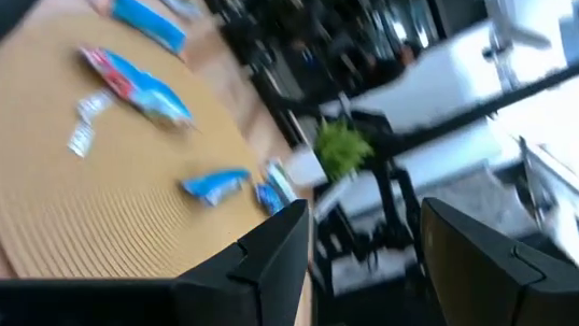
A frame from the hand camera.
does the gripper need to shift left to line up with the white printed strip located at <83, 135>
Write 1 for yes and 0 for no. -> 1
remaining TCP advance to the white printed strip located at <83, 135>? (Unit: m) Number only. -> 0.147
